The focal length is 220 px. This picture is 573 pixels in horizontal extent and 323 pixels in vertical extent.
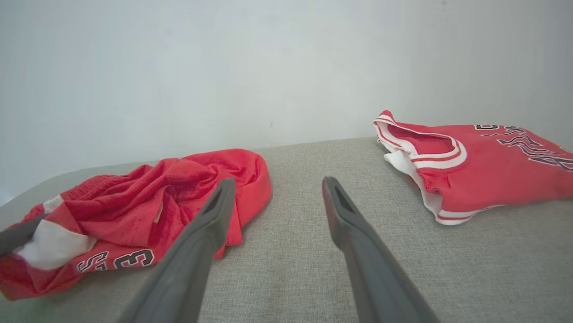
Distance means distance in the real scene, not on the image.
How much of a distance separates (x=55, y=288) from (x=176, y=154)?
489mm

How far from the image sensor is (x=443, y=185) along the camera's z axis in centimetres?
19.7

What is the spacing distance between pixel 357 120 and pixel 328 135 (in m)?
0.078

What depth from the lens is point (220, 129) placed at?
0.574 metres

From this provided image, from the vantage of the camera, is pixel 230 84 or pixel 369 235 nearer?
pixel 369 235

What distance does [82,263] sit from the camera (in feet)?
0.596

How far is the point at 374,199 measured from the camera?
23.7 cm

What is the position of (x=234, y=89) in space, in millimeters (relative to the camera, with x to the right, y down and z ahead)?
(-124, -209, 520)

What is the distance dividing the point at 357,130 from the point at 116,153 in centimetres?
70.3

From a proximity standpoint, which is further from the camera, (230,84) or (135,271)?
(230,84)

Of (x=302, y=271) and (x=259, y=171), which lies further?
(x=259, y=171)

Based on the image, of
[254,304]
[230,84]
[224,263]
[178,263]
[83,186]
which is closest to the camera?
[178,263]

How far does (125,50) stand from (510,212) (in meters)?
0.747

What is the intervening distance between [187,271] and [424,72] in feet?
1.888

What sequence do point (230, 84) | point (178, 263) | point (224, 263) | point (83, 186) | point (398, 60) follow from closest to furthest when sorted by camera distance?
point (178, 263) < point (224, 263) < point (83, 186) < point (398, 60) < point (230, 84)

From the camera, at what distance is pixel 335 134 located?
1.809 ft

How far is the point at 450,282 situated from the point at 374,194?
109 mm

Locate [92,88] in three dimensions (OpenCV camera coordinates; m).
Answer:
(-0.514, -0.232, 0.553)

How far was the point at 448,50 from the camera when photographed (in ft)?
1.432

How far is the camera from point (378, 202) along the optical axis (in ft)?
0.765

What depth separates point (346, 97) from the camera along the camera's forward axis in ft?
1.654

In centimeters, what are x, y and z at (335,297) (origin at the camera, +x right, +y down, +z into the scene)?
(3.6, 9.1, 16.0)

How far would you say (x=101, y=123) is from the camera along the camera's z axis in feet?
1.970
